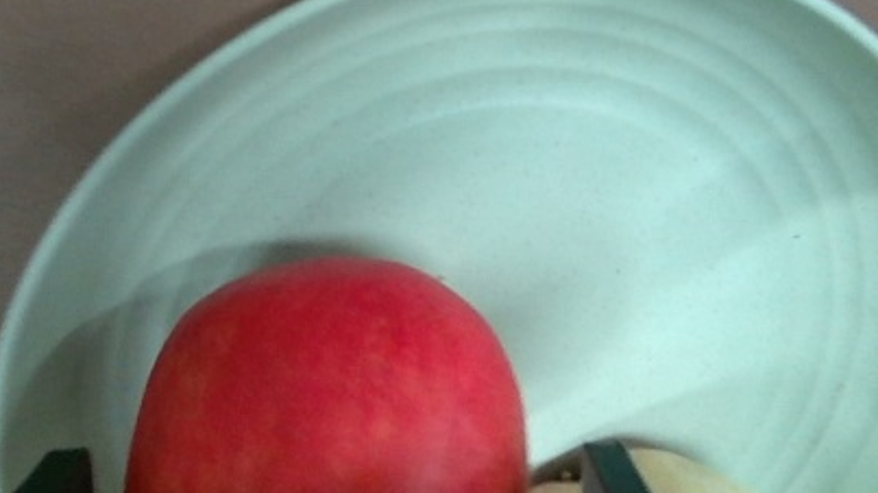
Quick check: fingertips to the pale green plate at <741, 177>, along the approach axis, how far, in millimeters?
That'd be 30 millimeters.
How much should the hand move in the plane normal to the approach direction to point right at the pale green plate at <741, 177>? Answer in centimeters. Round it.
The alignment correction needed for the pale green plate at <741, 177> in the gripper's own frame is 9 centimeters to the right and 5 centimeters up.
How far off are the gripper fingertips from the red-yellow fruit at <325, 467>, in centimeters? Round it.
About 5 centimeters.
